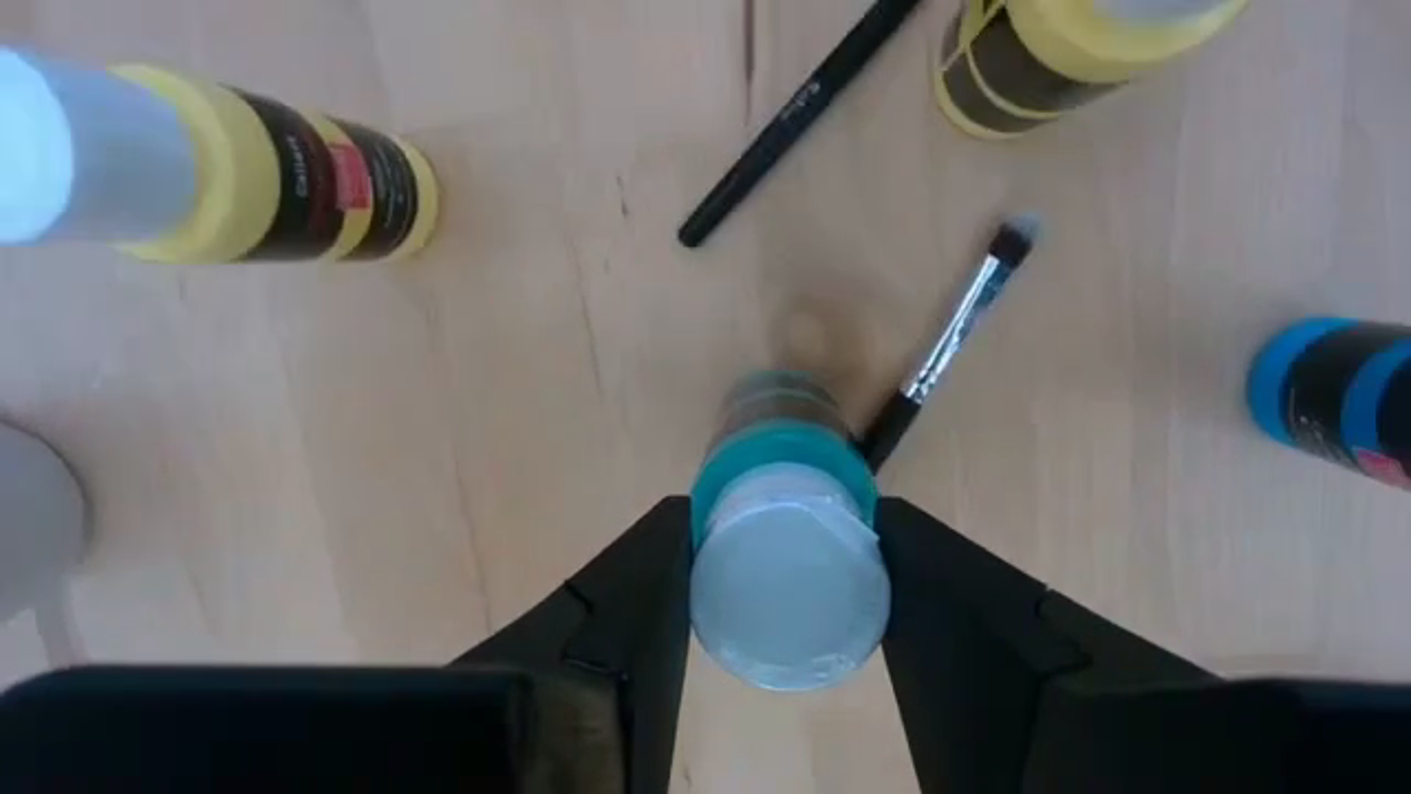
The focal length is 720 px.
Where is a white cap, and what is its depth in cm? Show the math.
Position in the image: (95, 142)
Edges: (98, 71), (98, 239)
Apparent size = 239 - 71 = 168 px
Real size ~ 2.5 cm
Depth = focal length * real size / apparent size = 720 * 2.5 / 168 = 10.7 cm
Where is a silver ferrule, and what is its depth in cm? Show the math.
Position in the image: (993, 274)
Edges: (913, 402), (1000, 261)
Apparent size = sqrt((1000 - 913)**2 + (402 - 261)**2) = 166 px
Real size ~ 4.1 cm
Depth = focal length * real size / apparent size = 720 * 4.1 / 166 = 17.8 cm
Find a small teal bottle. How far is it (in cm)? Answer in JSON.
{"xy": [1330, 373], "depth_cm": 15.7}
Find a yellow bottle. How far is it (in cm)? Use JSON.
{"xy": [1037, 54], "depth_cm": 11.6}
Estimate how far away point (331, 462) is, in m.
0.21
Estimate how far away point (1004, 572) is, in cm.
7.9
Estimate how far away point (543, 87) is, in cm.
18.4
